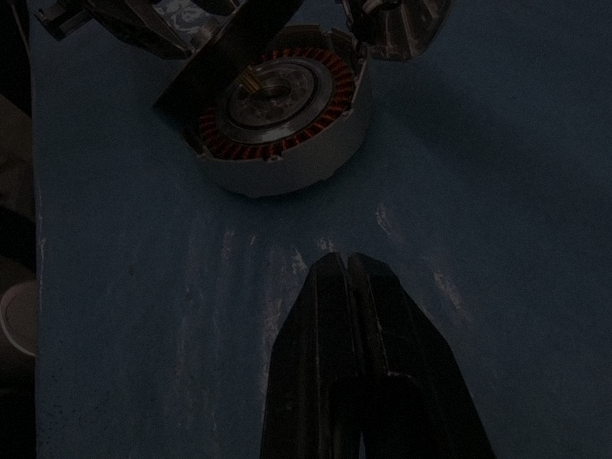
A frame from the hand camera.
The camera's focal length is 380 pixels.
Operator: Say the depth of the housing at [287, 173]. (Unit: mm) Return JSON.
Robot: {"estimate_mm": 159}
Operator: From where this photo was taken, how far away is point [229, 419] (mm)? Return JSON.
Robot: {"estimate_mm": 135}
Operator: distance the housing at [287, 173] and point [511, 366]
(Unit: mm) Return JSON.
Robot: {"estimate_mm": 107}
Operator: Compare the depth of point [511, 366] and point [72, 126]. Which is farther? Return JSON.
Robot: {"estimate": "point [72, 126]"}
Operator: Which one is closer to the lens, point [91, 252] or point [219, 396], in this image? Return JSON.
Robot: {"estimate": "point [219, 396]"}
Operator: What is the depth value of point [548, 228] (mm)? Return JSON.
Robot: {"estimate_mm": 140}
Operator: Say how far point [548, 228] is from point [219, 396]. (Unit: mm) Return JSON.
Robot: {"estimate_mm": 137}
